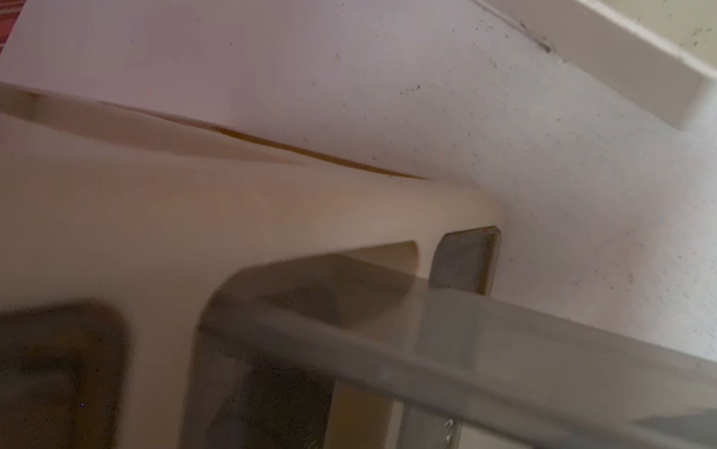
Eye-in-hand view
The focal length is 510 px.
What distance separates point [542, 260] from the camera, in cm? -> 19.4 centimetres
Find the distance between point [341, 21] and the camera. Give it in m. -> 0.238 metres
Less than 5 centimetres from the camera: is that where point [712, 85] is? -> No
